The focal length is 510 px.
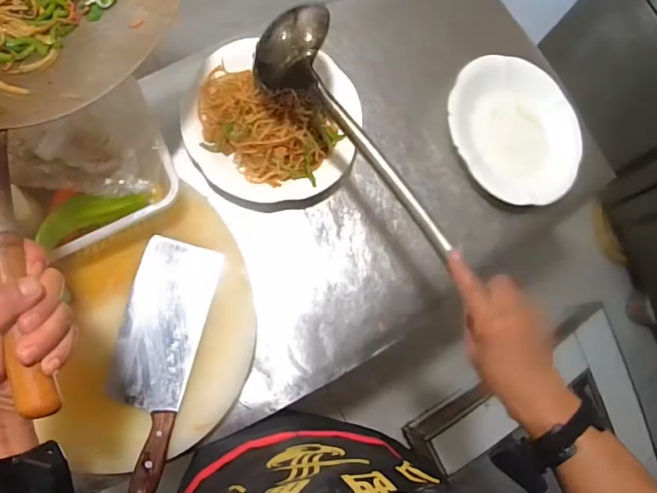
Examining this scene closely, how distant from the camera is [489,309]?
466 millimetres

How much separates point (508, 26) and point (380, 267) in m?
0.503

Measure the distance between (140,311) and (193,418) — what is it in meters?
0.147

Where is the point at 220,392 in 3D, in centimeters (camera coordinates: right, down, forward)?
(-12.5, 17.9, 59.6)

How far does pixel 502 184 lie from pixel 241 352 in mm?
427

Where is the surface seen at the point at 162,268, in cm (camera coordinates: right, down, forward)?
(-20.1, 2.9, 60.2)

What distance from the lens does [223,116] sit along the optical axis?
0.639 m

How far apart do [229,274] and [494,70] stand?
19.74 inches

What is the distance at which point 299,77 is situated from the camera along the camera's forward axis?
21.02 inches

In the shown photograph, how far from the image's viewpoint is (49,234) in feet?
1.723

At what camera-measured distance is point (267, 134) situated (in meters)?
0.626

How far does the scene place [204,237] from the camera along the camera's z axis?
2.016ft

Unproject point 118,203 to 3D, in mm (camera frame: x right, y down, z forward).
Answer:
(-246, -47, 566)

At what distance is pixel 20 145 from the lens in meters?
0.494

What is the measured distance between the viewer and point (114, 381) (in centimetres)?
57.9

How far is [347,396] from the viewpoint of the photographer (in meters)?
1.483
